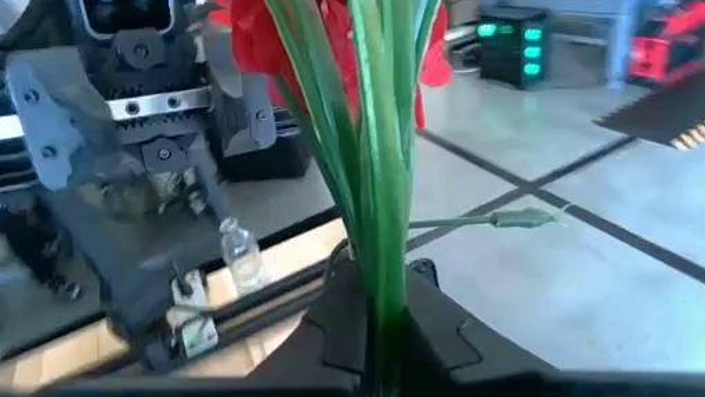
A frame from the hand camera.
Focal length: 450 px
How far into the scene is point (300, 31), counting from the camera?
0.09 m
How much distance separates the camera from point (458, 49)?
4.20 m
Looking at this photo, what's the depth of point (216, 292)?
0.79 m
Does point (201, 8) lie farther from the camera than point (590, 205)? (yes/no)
no
